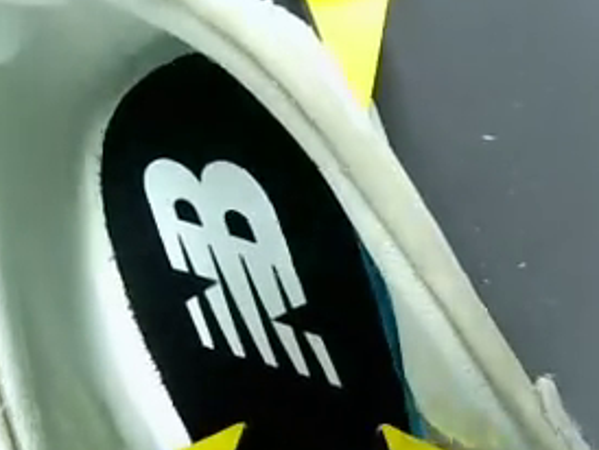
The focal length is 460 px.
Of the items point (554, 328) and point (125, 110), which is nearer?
point (125, 110)

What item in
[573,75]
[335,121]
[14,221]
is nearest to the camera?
[335,121]

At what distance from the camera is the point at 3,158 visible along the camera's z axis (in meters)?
0.077

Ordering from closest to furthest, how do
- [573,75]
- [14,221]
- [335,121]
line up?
[335,121]
[14,221]
[573,75]

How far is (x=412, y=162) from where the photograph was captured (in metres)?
0.133

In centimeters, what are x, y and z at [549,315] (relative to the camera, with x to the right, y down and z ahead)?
(7.7, 2.7, 12.5)

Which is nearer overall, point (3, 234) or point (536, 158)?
point (3, 234)

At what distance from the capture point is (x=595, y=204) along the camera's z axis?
0.124m

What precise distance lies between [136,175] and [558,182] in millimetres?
118

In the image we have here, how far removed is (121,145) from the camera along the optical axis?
95mm

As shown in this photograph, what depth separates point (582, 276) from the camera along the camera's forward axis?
124 mm

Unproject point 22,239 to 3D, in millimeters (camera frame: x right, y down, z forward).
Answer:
(-57, 2, 84)

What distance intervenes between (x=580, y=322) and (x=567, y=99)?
71 mm

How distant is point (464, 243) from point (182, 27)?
0.338 feet

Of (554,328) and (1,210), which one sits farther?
(554,328)

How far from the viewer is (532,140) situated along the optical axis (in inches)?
5.01

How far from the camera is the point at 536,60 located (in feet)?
0.417

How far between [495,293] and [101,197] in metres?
0.111

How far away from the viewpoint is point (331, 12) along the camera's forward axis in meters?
0.091

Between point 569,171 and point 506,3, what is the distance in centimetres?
5.9

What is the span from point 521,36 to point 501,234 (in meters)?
0.065

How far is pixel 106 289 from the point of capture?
0.103 meters

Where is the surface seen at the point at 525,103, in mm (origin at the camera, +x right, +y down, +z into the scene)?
(69, -39, 128)
